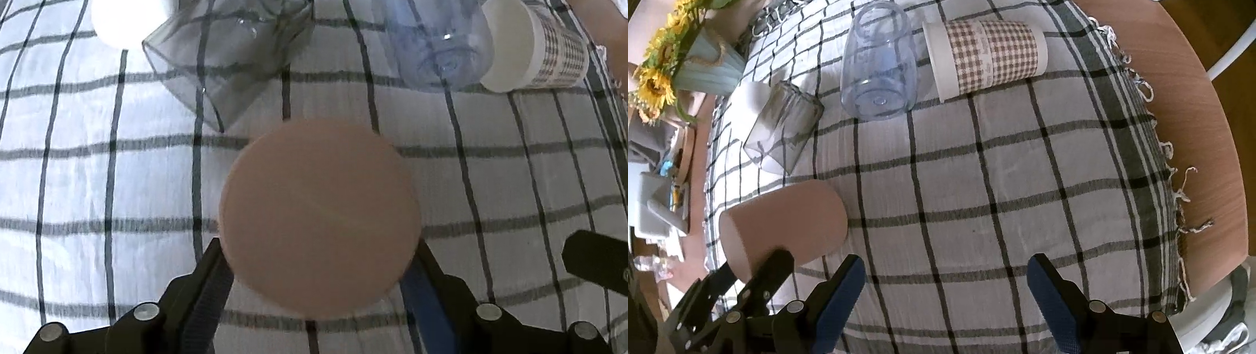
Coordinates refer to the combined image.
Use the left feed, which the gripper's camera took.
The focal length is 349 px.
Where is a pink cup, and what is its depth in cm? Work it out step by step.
Location: (319, 219)
Edge pixels: (231, 169), (409, 262)
Size in the image = √((409 − 231)² + (262 − 169)²) = 201 px
Actual size ≈ 5.1 cm
Depth = focal length × actual size / size in the image = 349 × 5.1 / 201 = 8.9 cm
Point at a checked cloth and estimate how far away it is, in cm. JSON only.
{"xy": [38, 168], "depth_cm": 18.9}
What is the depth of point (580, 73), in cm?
21.8
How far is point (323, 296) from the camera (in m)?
0.080
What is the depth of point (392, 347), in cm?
17.5
